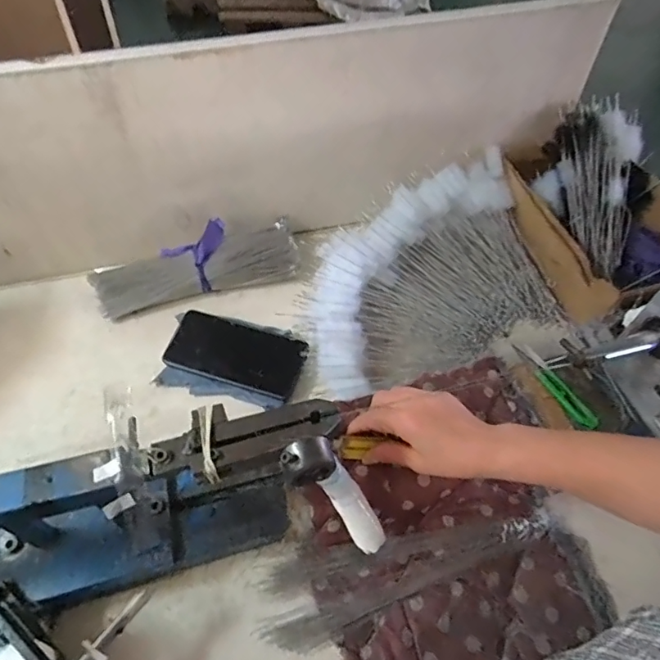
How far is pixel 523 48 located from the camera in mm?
628

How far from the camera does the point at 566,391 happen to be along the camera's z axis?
528 millimetres

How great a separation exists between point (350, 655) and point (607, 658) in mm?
213

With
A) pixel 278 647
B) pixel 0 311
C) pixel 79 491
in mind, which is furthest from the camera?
pixel 0 311

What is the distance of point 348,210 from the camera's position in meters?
0.695

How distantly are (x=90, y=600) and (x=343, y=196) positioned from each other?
540 mm

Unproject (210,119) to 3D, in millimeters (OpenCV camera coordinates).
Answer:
(-137, -241, 567)

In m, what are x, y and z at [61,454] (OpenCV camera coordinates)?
(-0.282, 0.131, 0.522)

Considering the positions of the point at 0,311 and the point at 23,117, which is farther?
the point at 0,311

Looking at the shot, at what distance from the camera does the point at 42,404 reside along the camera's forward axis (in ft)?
1.855

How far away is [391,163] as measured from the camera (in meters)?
0.661

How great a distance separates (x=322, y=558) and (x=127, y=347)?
340mm

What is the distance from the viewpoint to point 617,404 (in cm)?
52.8

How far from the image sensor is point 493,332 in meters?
0.629

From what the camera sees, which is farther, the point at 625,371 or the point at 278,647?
the point at 625,371

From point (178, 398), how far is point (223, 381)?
5.4 centimetres

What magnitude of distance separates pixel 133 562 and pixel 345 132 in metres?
0.519

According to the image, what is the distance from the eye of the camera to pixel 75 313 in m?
0.636

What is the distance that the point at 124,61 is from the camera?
50.0cm

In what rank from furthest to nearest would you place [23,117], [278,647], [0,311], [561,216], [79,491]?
[561,216] > [0,311] > [23,117] > [278,647] > [79,491]

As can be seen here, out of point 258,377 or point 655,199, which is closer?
point 258,377

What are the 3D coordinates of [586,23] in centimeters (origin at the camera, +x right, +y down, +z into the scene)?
(31.4, -37.6, 60.7)

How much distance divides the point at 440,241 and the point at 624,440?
33.9cm
